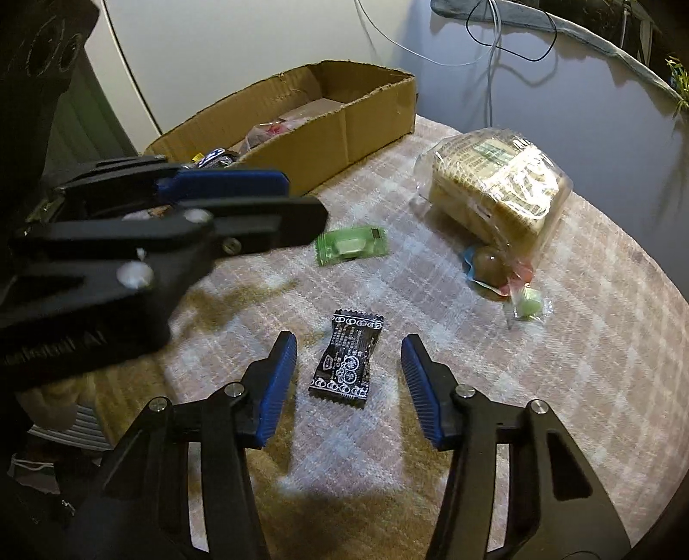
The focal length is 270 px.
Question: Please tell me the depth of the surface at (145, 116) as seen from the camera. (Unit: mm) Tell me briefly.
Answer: The distance between the lens and the surface at (145, 116) is 216 mm.

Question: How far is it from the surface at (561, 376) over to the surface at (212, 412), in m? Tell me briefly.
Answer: A string stretched from the surface at (561, 376) to the surface at (212, 412) would measure 0.17 m.

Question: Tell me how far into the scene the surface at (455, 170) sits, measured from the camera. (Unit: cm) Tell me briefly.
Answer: From the lens, the surface at (455, 170) is about 14 cm away.

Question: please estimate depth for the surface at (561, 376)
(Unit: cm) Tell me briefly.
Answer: The camera is separated from the surface at (561, 376) by 11 cm.

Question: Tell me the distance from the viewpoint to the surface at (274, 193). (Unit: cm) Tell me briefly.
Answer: In camera coordinates, the surface at (274, 193) has a depth of 12 cm.

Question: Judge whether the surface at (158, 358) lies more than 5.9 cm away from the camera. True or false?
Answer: True.

